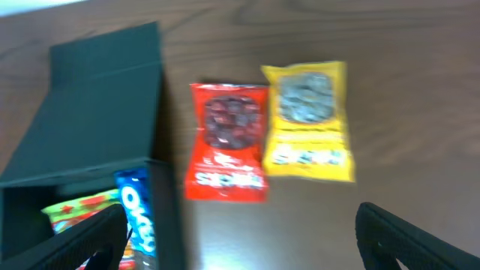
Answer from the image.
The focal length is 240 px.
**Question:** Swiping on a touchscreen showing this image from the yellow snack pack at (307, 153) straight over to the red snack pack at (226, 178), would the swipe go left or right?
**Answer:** left

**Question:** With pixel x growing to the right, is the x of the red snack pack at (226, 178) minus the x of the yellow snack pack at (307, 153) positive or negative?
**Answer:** negative

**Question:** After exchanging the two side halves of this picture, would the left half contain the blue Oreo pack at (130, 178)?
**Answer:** no

